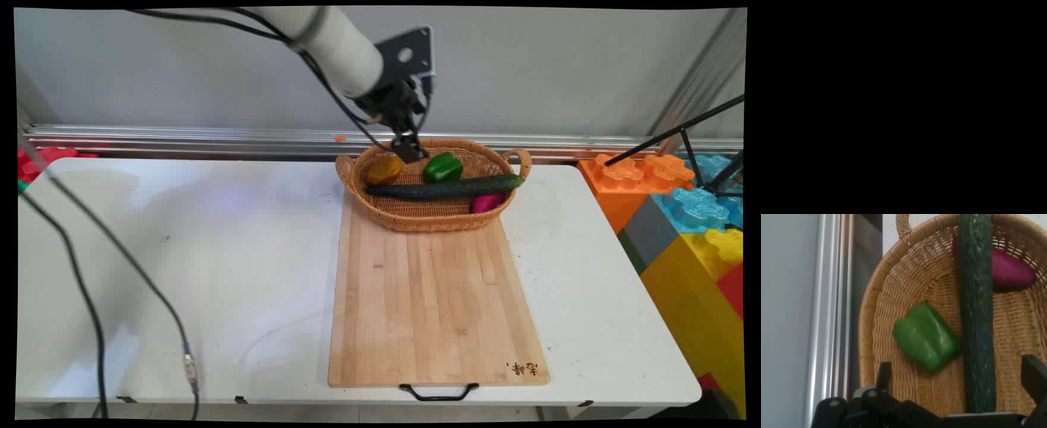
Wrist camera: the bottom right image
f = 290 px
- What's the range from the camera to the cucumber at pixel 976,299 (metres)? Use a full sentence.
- From the lens, the cucumber at pixel 976,299 is about 0.324 metres away.
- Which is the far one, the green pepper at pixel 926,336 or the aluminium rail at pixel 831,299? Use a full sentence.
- Comparing the green pepper at pixel 926,336 with the aluminium rail at pixel 831,299, the object at greater depth is the aluminium rail.
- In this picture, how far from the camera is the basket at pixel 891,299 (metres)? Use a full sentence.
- The picture puts the basket at pixel 891,299 at a depth of 0.426 metres.
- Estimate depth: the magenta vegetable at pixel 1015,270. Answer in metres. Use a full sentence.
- The picture puts the magenta vegetable at pixel 1015,270 at a depth of 0.353 metres.
